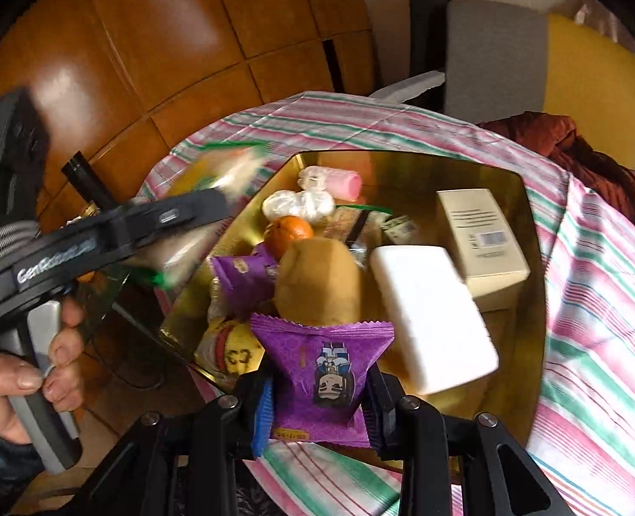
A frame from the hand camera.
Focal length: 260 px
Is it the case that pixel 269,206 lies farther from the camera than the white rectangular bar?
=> yes
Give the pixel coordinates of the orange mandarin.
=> 288,233
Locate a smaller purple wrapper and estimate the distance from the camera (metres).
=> 241,279, 0.197 meters
